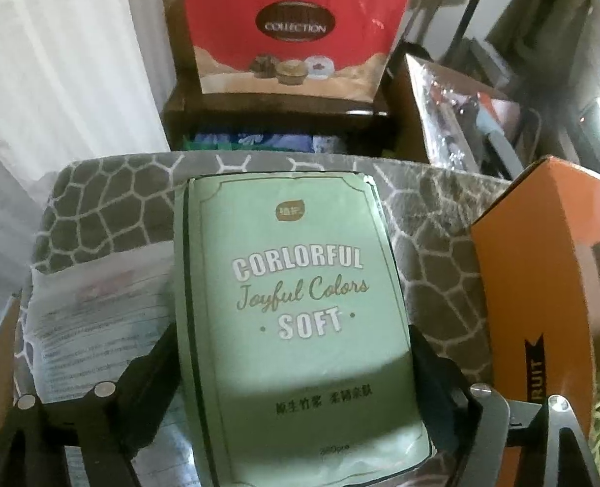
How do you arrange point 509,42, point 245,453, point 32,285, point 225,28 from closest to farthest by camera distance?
point 245,453
point 32,285
point 225,28
point 509,42

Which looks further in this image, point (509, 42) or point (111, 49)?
point (509, 42)

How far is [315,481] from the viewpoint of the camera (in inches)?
3.06

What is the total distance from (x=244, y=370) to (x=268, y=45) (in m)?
0.48

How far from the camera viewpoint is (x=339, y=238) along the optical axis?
0.11m

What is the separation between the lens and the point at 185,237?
3.93 inches

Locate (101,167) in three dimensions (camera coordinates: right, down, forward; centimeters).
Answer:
(-16.5, -6.4, 20.8)

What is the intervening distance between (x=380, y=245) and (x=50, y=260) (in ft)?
0.75

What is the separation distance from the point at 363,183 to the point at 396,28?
1.387 feet

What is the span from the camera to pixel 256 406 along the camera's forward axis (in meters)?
0.08

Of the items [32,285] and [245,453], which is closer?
[245,453]

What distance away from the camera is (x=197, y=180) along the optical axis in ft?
0.35

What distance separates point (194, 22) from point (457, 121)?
1.685ft

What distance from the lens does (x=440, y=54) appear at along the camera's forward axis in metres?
0.81

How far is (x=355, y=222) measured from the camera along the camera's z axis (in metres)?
0.12

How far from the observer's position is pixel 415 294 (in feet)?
0.63

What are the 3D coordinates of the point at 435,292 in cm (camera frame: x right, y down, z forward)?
(9.4, 3.3, 19.3)
